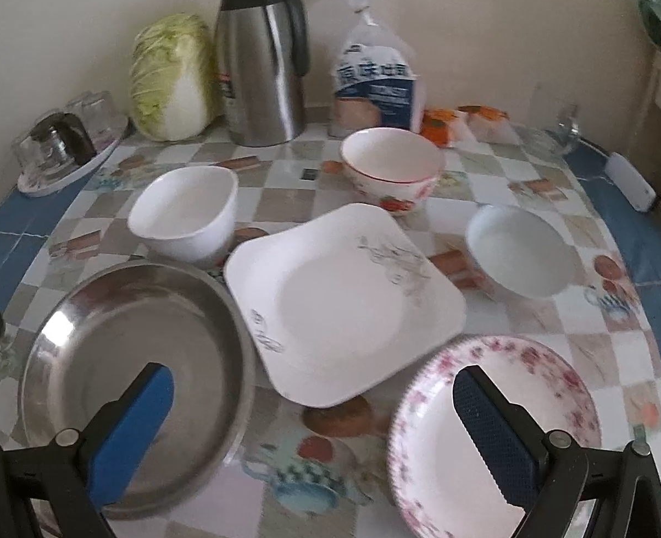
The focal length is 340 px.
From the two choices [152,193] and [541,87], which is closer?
[152,193]

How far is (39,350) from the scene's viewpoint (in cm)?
22.8

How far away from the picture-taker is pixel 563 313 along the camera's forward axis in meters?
0.287

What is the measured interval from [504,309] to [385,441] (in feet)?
0.552

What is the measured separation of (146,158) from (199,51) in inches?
7.62

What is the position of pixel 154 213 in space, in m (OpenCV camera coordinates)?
(-0.188, -0.060, 0.324)

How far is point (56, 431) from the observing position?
20.1cm

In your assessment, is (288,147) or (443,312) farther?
(288,147)

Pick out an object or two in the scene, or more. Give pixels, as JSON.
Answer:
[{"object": "round table", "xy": [629, 231]}]

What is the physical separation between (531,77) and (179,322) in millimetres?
682

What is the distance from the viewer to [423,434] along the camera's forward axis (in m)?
0.218

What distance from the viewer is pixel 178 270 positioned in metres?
0.285

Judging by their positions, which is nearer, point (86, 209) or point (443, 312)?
point (443, 312)

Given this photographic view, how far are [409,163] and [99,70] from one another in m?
0.660

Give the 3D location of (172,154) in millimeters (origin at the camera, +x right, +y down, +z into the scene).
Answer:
(-249, -182, 474)

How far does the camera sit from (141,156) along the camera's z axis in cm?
47.8

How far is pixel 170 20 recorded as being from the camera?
35.6 centimetres

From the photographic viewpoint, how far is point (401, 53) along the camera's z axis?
0.377 meters
